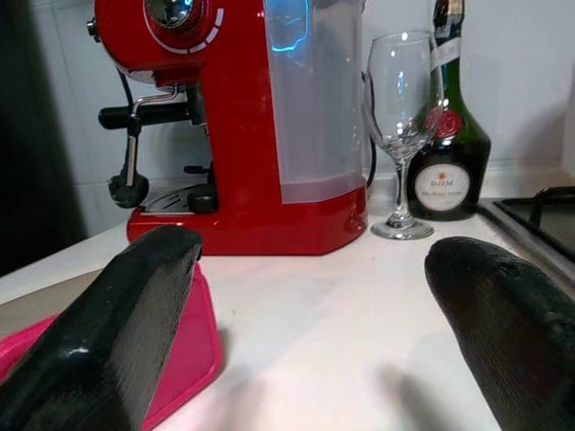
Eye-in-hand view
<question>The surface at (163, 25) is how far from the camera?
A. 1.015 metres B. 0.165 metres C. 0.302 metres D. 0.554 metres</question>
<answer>C</answer>
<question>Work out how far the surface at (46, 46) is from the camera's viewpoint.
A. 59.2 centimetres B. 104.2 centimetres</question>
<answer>A</answer>
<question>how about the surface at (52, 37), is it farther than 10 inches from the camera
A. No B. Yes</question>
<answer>B</answer>
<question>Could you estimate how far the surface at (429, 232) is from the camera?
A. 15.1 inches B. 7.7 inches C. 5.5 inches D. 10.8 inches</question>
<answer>A</answer>
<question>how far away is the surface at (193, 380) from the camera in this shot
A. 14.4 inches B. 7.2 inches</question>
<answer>B</answer>
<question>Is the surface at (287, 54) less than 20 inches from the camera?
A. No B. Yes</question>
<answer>B</answer>
